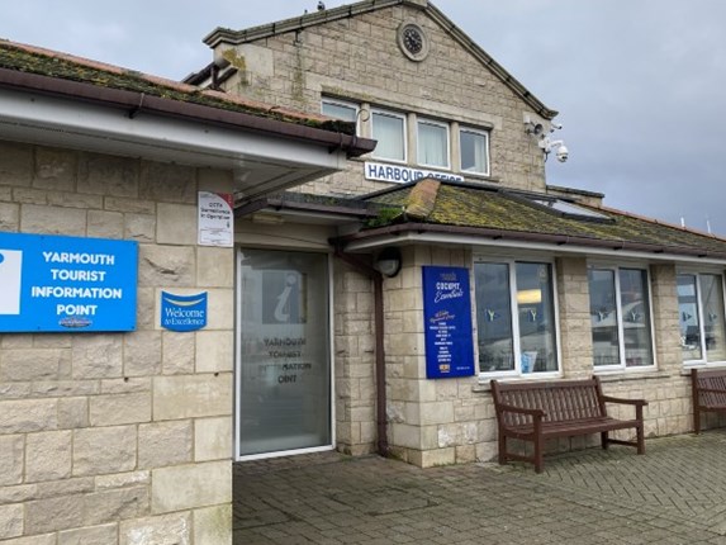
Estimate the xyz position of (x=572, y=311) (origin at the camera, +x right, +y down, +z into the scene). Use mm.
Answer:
(3044, 563, 9551)

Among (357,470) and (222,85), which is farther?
(222,85)

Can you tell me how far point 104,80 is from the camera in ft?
13.3

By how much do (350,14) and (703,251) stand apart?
699 centimetres

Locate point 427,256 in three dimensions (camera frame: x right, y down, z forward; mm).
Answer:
(808, -199, 8173)

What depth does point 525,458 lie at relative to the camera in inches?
314

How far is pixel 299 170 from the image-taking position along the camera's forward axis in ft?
15.8

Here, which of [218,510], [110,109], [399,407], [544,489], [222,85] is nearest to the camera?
[110,109]

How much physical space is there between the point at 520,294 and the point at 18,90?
728 cm

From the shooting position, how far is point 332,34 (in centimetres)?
1066

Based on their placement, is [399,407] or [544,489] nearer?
[544,489]

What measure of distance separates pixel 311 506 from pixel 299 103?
6146 millimetres

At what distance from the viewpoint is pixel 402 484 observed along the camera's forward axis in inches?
280

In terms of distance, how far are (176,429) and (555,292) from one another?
671 cm

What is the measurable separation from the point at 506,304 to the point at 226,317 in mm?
5446

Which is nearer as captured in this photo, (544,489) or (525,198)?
(544,489)

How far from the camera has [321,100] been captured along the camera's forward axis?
10.4 metres

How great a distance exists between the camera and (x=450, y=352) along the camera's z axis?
26.8 feet

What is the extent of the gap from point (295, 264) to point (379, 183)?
2.72 m

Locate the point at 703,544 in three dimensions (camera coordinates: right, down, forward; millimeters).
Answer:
(2760, 2201, 5330)

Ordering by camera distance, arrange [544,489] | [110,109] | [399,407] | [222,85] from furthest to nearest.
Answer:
[222,85]
[399,407]
[544,489]
[110,109]

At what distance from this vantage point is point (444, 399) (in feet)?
26.5

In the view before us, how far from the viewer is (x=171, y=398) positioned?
4.39m
